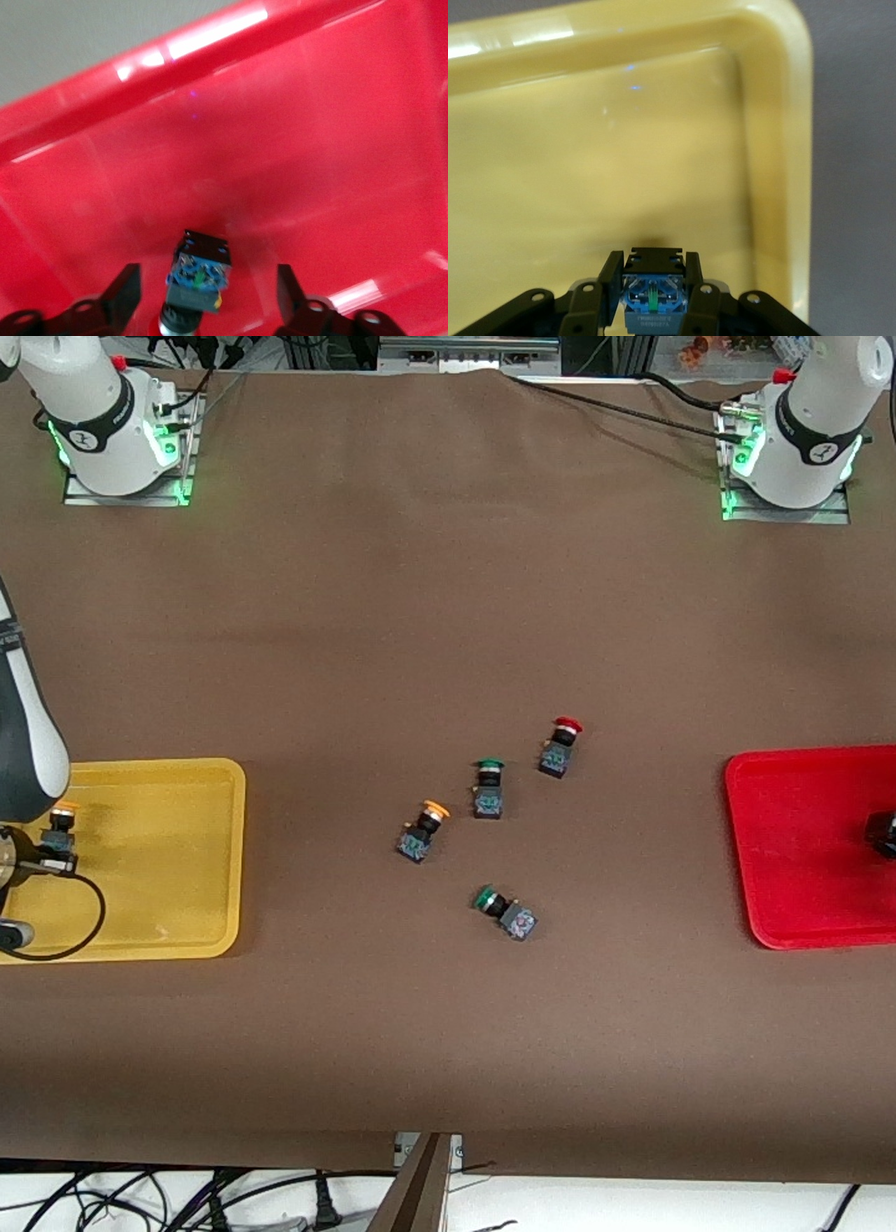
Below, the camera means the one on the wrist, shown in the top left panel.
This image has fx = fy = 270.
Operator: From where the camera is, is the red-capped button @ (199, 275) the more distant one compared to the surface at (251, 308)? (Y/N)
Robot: N
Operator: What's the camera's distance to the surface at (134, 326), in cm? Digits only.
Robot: 20.9
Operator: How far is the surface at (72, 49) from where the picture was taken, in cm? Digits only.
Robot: 14.2
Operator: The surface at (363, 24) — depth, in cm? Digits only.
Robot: 15.2
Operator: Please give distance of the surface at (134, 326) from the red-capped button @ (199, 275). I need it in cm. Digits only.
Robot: 8.9
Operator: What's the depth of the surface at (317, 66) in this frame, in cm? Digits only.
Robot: 15.8
